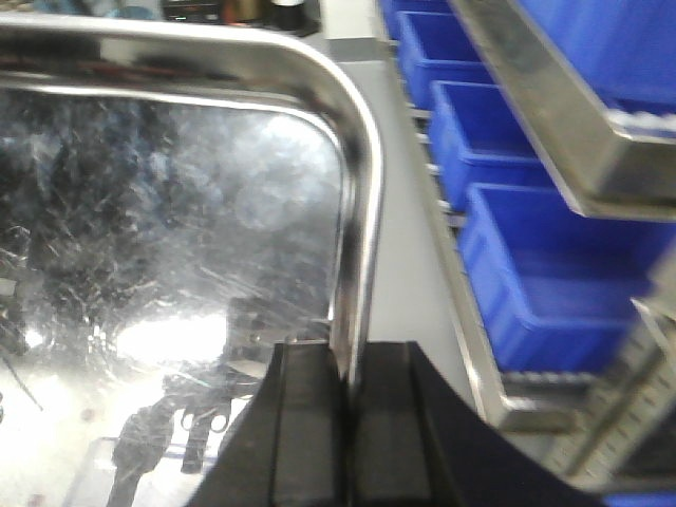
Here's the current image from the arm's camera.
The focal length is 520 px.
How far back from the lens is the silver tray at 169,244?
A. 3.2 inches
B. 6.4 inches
B
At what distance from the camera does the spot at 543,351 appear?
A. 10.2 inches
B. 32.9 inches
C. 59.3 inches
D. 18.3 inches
B
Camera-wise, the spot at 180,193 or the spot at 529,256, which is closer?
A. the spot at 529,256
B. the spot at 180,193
B
